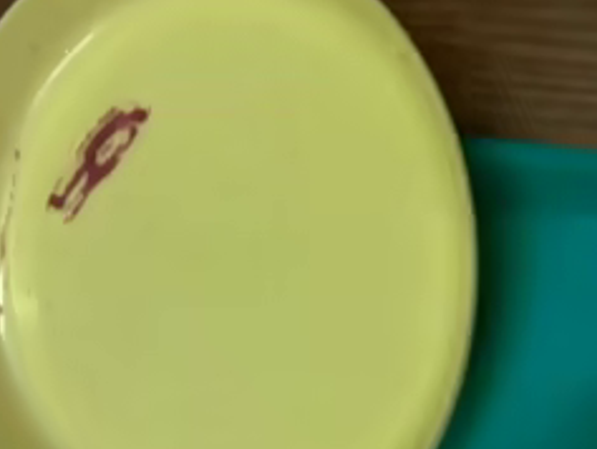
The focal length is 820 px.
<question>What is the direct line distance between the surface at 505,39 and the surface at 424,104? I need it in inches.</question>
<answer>~1.4 inches</answer>
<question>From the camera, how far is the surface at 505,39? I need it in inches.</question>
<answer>~8.8 inches</answer>
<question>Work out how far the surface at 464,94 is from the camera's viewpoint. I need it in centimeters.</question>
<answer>~22.9 centimeters</answer>
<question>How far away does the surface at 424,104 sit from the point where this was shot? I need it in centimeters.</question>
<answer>~21.2 centimeters</answer>
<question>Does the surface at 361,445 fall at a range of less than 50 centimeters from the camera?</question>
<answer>yes</answer>
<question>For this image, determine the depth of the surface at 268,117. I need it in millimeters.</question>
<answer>~246 millimeters</answer>
